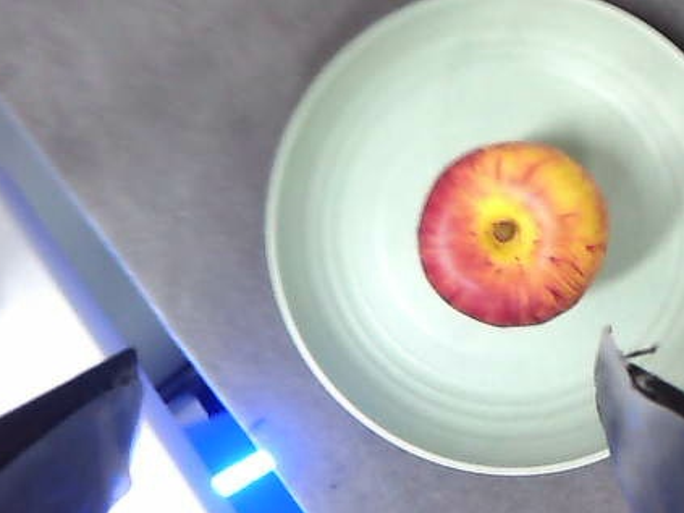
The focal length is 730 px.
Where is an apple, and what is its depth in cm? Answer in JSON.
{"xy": [515, 227], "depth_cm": 26.2}
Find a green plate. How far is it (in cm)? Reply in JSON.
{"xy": [479, 65], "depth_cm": 32.5}
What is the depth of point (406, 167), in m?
0.33
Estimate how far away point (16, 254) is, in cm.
38.6
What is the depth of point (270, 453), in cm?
35.5
